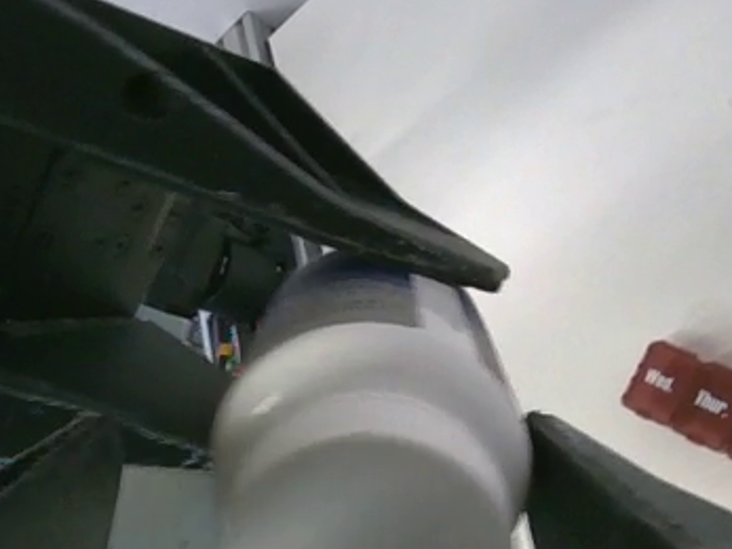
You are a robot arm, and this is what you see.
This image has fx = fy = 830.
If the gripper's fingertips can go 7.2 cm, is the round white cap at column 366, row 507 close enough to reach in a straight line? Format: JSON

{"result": true}

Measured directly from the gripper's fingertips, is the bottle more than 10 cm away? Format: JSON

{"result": false}

